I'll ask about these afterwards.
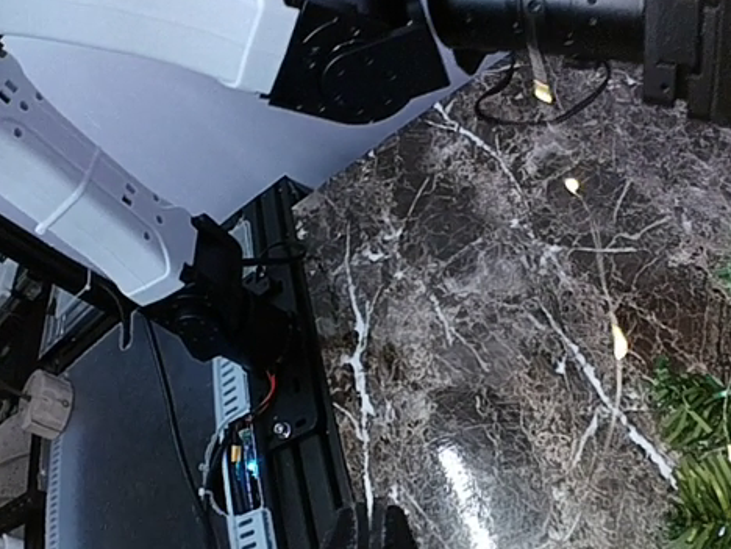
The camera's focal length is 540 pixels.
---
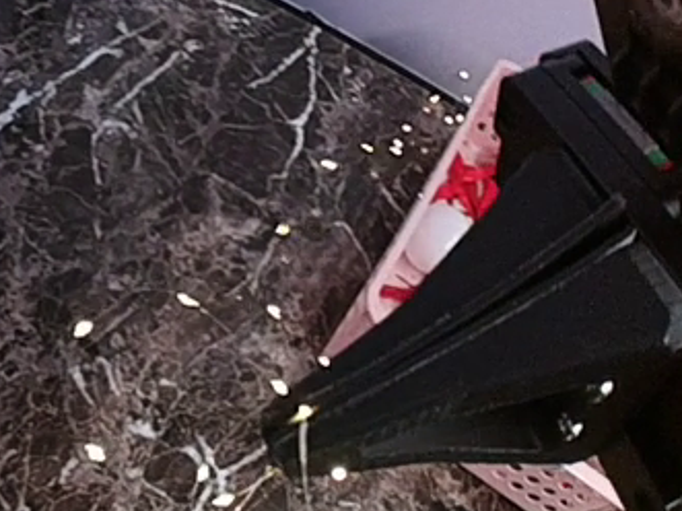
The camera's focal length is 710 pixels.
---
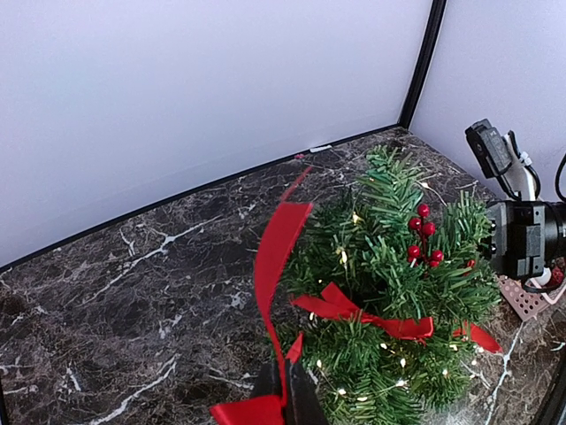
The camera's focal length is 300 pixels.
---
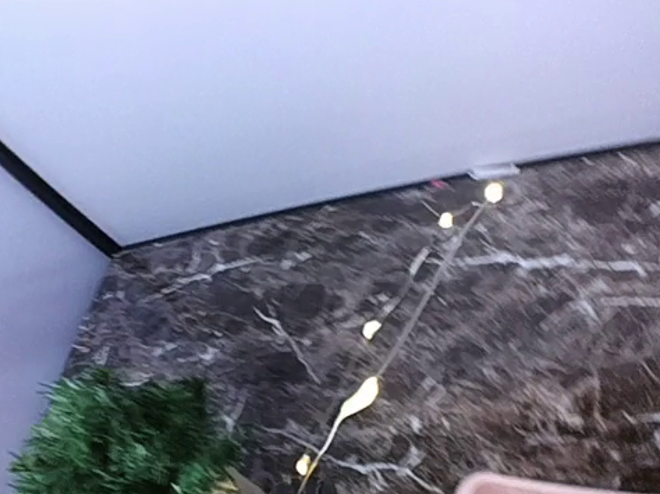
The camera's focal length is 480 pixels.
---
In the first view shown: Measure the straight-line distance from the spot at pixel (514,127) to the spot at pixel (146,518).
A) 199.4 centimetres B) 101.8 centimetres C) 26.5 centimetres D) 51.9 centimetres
D) 51.9 centimetres
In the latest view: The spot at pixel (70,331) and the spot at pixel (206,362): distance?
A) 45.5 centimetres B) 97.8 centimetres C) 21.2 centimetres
A) 45.5 centimetres
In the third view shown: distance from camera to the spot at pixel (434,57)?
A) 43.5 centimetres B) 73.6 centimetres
B) 73.6 centimetres
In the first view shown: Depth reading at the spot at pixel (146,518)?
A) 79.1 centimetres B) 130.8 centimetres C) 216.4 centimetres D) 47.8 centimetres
D) 47.8 centimetres
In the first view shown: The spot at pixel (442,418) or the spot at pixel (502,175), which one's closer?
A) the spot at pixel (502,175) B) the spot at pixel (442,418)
B) the spot at pixel (442,418)
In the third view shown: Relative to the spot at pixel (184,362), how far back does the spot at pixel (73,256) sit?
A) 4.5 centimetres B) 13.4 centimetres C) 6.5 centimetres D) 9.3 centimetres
D) 9.3 centimetres
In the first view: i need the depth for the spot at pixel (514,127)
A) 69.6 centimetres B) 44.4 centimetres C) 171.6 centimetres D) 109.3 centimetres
B) 44.4 centimetres
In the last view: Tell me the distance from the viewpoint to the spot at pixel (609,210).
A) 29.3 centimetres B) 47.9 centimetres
B) 47.9 centimetres
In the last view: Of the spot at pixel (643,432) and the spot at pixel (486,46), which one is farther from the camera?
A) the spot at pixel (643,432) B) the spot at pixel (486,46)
B) the spot at pixel (486,46)
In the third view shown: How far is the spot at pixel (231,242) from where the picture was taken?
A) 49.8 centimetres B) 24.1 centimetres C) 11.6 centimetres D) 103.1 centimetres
A) 49.8 centimetres
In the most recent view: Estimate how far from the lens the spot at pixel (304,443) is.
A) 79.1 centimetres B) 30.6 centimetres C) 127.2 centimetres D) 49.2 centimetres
D) 49.2 centimetres
